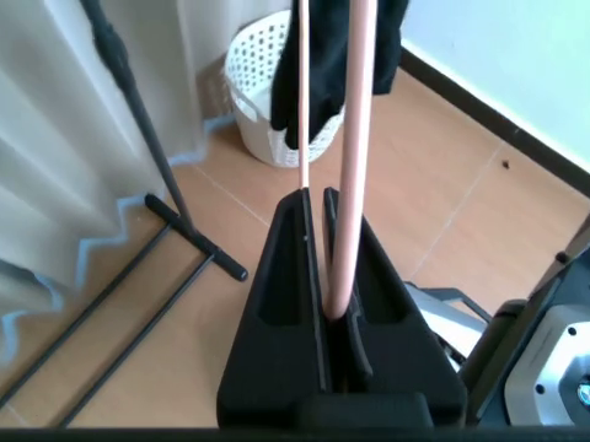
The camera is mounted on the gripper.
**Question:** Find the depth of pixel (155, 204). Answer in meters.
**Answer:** about 1.26 m

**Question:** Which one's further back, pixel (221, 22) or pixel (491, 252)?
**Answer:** pixel (491, 252)

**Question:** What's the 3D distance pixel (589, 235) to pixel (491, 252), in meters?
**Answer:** about 1.02 m

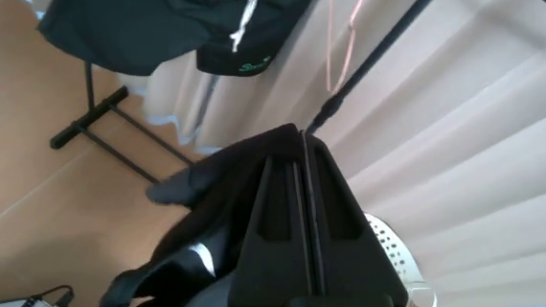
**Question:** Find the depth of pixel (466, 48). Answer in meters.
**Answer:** about 0.72 m

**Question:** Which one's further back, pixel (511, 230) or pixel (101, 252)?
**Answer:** pixel (101, 252)

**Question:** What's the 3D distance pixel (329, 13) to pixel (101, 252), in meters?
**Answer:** about 1.11 m

